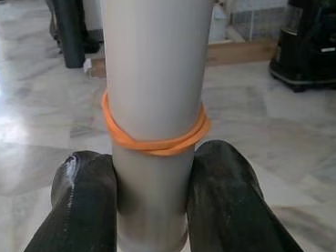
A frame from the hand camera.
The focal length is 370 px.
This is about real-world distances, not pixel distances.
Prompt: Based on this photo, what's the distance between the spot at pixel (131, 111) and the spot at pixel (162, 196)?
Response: 2.6 cm

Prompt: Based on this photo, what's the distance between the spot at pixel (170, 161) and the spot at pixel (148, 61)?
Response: 2.4 cm

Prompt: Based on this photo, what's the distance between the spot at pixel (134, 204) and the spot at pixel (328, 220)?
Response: 112.7 cm

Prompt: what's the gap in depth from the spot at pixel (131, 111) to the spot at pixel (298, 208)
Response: 105.8 cm

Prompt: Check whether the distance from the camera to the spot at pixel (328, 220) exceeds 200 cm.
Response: No

